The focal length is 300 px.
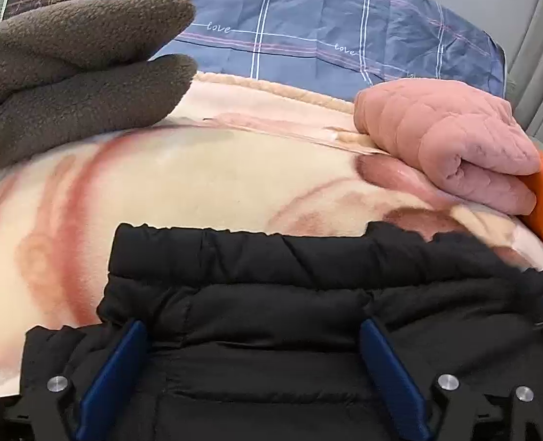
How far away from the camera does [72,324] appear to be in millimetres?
111

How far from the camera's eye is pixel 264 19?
2.382ft

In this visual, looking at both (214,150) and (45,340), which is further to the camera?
(214,150)

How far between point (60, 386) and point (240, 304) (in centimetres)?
7.1

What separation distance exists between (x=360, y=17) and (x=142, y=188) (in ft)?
3.051

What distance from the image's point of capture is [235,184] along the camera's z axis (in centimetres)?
20.7

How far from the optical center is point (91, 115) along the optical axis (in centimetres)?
20.6

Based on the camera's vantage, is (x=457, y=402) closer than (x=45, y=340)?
Yes

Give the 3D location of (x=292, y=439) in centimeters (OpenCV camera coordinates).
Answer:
(0.7, 6.4, 7.2)

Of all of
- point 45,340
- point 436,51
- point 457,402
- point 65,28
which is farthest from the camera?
point 436,51

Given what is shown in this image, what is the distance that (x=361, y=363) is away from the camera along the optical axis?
0.105 meters

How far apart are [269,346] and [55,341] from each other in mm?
86

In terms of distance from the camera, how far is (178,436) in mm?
71

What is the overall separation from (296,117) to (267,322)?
450 millimetres

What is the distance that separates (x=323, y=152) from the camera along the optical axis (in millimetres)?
272

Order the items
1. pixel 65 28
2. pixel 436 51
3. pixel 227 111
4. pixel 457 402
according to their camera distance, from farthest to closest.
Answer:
pixel 436 51 > pixel 227 111 > pixel 65 28 > pixel 457 402

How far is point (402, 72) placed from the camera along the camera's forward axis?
2.681 ft

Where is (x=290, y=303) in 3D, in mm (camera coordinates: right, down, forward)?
(8, 32, 113)

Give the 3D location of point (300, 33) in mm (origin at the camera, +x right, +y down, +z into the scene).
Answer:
(88, -542, 750)

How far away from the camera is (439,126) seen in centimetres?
28.7

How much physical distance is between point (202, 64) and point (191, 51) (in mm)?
58

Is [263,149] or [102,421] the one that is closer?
[102,421]

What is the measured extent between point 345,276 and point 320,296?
0.014 meters
